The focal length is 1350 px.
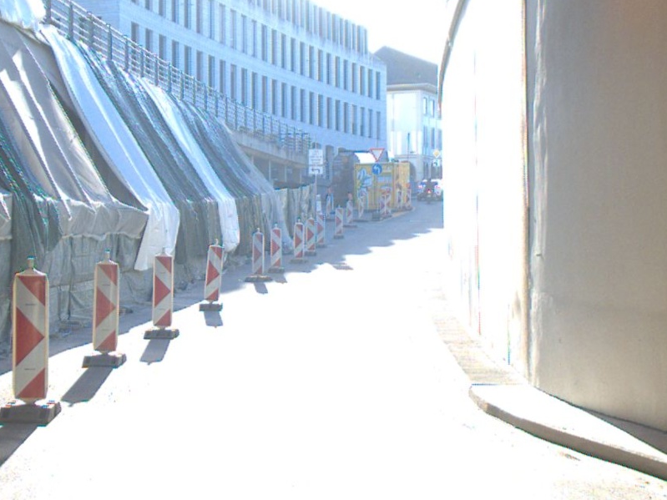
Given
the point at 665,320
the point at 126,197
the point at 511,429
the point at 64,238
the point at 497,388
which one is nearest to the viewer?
the point at 665,320

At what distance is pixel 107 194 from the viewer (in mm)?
24360

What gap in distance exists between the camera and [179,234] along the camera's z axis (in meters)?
30.8

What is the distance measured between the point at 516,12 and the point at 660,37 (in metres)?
4.33

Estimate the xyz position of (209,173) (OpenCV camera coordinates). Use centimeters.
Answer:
(-367, -218, 3978)

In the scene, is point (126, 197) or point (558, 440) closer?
point (558, 440)

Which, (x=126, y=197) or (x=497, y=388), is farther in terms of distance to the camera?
(x=126, y=197)

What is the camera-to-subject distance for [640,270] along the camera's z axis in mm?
10719

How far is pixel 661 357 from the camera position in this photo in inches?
408

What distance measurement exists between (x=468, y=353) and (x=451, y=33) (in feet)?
31.1

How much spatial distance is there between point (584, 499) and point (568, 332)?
13.0 feet

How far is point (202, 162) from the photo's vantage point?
39.8m

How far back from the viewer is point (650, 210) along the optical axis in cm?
1055

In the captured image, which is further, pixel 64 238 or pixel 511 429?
pixel 64 238

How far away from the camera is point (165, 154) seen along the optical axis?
3391 cm

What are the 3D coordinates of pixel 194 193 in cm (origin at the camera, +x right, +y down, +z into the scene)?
(-352, -136, 3408)

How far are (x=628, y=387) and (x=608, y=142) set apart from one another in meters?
1.94

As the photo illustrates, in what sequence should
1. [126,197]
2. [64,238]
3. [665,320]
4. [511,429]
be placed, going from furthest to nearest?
1. [126,197]
2. [64,238]
3. [511,429]
4. [665,320]

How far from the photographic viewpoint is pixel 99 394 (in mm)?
13219

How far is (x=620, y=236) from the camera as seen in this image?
11093mm

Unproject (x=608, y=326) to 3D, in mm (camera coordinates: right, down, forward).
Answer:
(2260, 603, 11234)

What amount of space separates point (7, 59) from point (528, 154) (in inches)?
454

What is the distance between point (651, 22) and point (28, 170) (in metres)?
11.7
